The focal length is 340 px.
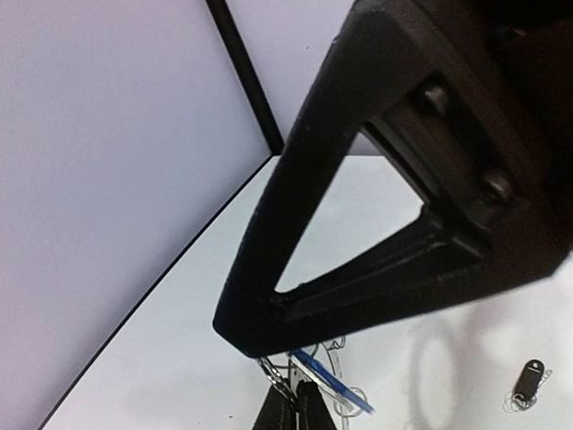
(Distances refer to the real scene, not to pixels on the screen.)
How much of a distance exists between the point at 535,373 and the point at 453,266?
319mm

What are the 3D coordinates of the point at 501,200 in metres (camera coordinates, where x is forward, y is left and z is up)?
(0.053, -0.039, 0.003)

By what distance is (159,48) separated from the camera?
0.552 meters

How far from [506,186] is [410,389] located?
0.318m

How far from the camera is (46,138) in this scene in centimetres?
41.7

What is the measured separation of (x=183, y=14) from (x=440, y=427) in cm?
77.3

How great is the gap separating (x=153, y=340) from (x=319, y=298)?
19.01 inches

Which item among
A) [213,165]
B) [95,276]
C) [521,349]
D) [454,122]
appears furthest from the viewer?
[213,165]

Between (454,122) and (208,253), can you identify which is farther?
(208,253)

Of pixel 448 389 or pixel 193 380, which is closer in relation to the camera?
pixel 448 389

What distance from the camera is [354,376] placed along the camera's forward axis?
1.090ft

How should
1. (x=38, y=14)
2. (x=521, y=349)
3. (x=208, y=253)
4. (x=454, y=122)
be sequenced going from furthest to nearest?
1. (x=208, y=253)
2. (x=38, y=14)
3. (x=521, y=349)
4. (x=454, y=122)

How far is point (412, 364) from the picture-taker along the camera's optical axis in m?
0.317

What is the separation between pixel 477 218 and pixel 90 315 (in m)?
0.613

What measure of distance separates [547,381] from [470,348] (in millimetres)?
96

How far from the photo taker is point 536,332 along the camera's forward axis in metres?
0.280

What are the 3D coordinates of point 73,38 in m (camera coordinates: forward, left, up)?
(0.418, 0.344, 0.286)

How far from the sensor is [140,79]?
1.756 feet

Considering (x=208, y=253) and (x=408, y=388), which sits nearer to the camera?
(x=408, y=388)

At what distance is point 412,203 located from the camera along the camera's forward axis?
51.2 cm

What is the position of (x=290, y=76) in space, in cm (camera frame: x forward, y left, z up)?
(68.8, -1.0, 30.0)

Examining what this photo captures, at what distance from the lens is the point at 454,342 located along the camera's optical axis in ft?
1.040

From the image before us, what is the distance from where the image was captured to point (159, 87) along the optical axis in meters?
0.569
